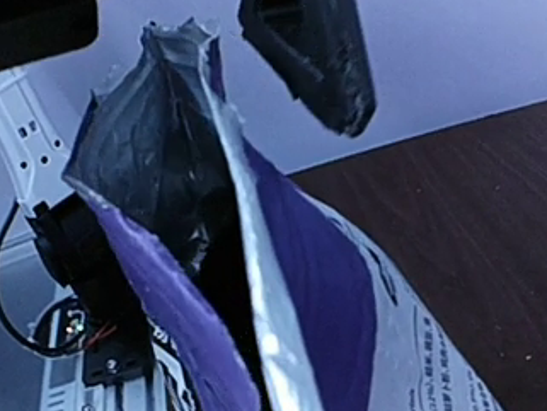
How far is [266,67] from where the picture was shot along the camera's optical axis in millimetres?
673

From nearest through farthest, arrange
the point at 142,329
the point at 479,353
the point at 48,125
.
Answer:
the point at 479,353 < the point at 48,125 < the point at 142,329

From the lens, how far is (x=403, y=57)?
0.698 metres

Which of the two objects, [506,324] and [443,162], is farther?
[443,162]

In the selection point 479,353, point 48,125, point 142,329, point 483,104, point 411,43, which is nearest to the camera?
point 479,353

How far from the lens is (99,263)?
0.500 metres

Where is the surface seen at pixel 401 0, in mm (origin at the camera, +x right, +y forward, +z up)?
(149, 662, 250)

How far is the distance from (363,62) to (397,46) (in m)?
0.594

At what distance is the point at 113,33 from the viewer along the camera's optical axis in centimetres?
62.7

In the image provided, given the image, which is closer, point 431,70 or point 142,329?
point 142,329

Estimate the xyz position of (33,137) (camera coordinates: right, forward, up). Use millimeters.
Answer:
(-201, 456, 58)

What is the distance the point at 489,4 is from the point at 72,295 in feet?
2.023

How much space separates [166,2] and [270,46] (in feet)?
1.645

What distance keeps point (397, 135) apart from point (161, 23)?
33.4 centimetres

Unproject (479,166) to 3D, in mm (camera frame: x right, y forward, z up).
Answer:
(233, 628, 47)

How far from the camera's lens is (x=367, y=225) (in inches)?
23.16

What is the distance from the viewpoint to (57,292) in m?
0.625

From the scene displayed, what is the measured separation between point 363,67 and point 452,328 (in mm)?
367

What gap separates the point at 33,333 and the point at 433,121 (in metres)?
0.558

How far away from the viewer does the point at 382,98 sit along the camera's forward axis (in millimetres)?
720

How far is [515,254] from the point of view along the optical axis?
49.9cm

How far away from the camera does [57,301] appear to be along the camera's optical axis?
2.006 ft

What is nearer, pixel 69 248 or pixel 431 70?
pixel 69 248
